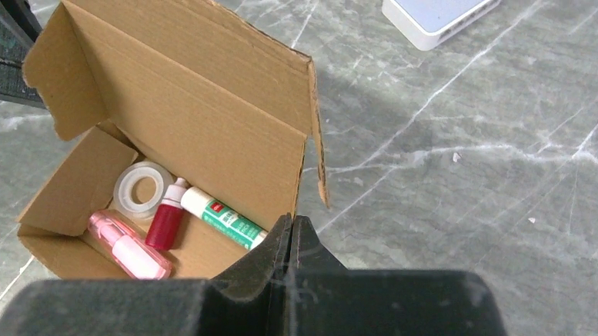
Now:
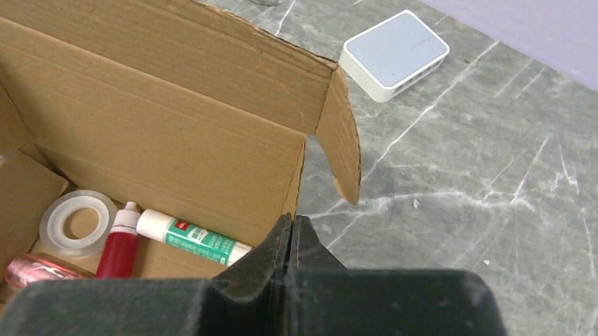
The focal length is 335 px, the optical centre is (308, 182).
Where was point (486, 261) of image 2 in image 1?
[532, 219]
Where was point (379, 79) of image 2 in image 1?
[422, 25]
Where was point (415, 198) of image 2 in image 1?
[456, 152]
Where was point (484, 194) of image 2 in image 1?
[539, 147]
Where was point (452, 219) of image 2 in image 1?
[495, 174]
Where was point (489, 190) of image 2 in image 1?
[545, 143]
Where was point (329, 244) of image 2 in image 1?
[360, 198]
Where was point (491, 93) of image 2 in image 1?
[565, 30]
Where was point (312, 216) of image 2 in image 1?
[344, 169]
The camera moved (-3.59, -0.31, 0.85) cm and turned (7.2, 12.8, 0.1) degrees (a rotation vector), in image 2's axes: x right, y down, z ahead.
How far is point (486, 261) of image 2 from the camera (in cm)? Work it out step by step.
Match in image 1: (532, 219)
Lens distortion: small
Without the rotation = (532, 219) rotated by (-7.2, -12.8, -0.1) degrees = (440, 256)
Disparity in x = 440 - 486 = -46 px
Pixels from centre = 440 - 308 = 132 px
Depth = (focal length * move right - pixels from centre * move ahead) / disparity = (335 * (-3.59) - 132 * 0.85) / (-46) = (-1202.65 - 112.2) / (-46) = -1314.85 / (-46) = 28.6 cm
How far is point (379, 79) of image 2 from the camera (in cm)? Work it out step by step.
Match in image 1: (422, 25)
Lens distortion: small
Without the rotation = (422, 25) rotated by (-7.2, -12.8, -0.1) degrees = (340, 80)
Disparity in x = 340 - 379 = -39 px
Pixels from centre = 340 - 308 = 32 px
Depth = (focal length * move right - pixels from centre * move ahead) / disparity = (335 * (-3.59) - 32 * 0.85) / (-39) = (-1202.65 - 27.2) / (-39) = -1229.85 / (-39) = 31.5 cm
